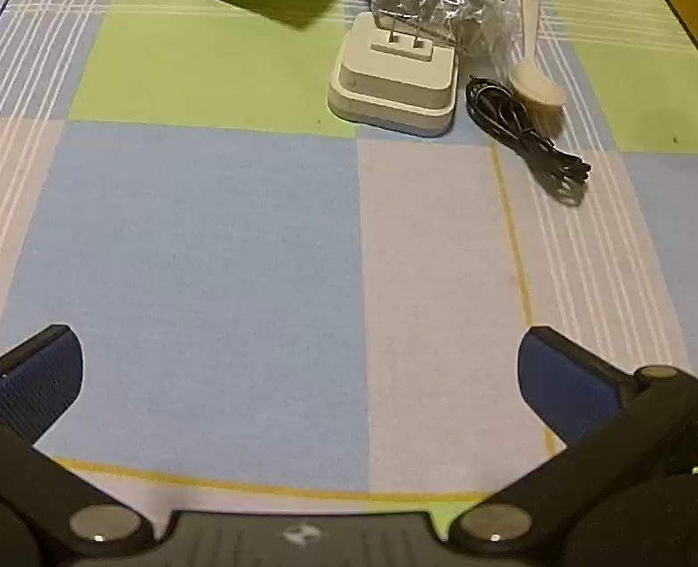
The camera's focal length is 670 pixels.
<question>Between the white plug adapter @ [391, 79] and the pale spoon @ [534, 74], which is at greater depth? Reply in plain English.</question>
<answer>Looking at the white plug adapter @ [391, 79] and the pale spoon @ [534, 74], the one further back is the pale spoon.</answer>
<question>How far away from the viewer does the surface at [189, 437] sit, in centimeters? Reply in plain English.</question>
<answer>The estimated depth of the surface at [189, 437] from the camera is 23.6 centimeters.</answer>
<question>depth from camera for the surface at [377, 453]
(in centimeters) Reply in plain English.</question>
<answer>In this image, the depth of the surface at [377, 453] is roughly 24.1 centimeters.</answer>
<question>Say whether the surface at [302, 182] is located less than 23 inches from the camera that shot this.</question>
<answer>yes</answer>
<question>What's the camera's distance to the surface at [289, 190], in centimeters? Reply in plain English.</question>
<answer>The surface at [289, 190] lies at roughly 29.9 centimeters from the camera.</answer>
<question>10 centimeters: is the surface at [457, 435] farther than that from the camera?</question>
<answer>yes</answer>
